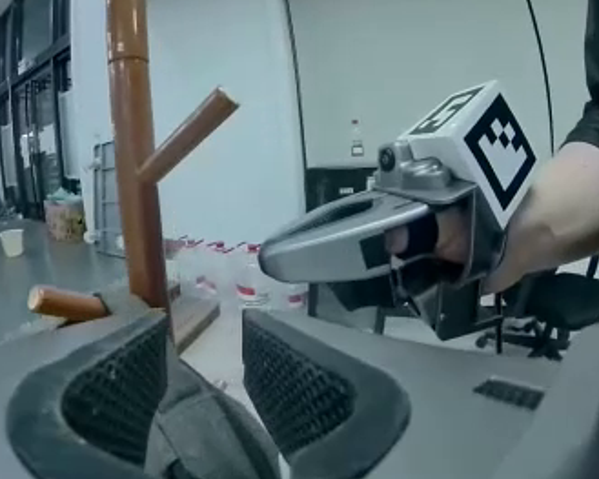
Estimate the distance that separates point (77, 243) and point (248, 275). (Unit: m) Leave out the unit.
1.98
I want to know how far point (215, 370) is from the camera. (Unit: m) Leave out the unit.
1.63
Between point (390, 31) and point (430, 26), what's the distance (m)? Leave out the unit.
0.28
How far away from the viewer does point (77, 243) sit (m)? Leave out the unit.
2.31
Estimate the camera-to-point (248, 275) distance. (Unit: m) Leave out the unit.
1.98
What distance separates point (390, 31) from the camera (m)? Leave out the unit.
1.61
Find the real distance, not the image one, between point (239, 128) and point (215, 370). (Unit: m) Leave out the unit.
1.62
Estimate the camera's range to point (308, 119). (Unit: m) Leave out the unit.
1.90
